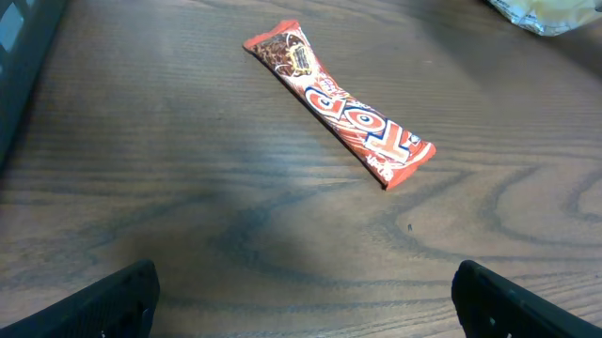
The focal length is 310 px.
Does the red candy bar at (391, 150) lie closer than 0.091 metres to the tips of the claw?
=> No.
